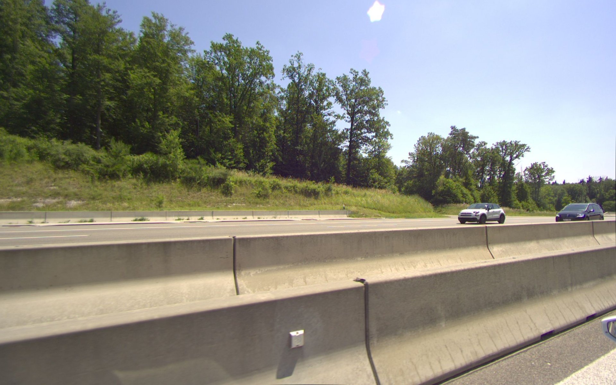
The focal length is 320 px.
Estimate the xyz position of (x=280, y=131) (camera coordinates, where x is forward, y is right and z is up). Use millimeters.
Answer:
(56295, -5377, 10856)

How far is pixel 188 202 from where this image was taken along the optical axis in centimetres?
2785

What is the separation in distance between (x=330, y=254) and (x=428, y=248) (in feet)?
7.87

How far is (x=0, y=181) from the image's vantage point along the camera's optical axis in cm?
2320

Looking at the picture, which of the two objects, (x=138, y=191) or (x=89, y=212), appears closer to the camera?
(x=89, y=212)

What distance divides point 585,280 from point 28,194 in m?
30.9

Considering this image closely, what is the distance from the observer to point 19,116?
34860mm

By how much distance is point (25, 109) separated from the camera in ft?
115

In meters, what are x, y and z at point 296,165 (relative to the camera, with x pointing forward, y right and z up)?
(52.20, -2.26, 4.62)

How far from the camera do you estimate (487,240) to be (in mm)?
7476

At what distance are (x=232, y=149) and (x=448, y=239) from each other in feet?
135

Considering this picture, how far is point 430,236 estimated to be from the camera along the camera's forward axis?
6.45m

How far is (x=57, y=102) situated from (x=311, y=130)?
34.3 m

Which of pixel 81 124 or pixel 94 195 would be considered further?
pixel 81 124

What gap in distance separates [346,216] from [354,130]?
3202 cm

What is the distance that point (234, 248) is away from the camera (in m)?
4.31

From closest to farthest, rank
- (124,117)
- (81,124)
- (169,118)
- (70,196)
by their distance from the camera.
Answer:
(70,196), (169,118), (124,117), (81,124)

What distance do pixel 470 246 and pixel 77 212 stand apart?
23669 mm

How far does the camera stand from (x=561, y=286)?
4022 millimetres

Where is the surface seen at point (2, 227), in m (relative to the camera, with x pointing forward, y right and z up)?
(16.21, -15.82, -1.60)

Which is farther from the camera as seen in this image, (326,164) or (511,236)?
(326,164)

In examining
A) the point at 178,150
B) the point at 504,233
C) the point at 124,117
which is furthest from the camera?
the point at 124,117

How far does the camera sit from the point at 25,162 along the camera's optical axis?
25.5 metres
